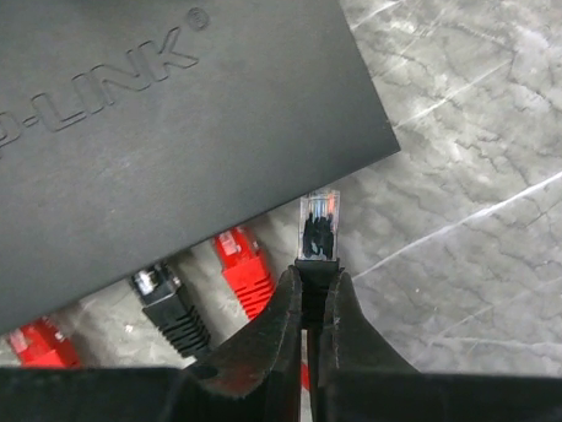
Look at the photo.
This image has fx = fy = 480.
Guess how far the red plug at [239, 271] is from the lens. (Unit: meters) 0.152
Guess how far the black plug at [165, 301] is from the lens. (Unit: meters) 0.156
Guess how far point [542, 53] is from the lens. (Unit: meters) 0.148
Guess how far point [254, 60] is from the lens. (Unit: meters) 0.127
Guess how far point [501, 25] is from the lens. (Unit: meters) 0.148
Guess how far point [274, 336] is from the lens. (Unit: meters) 0.093
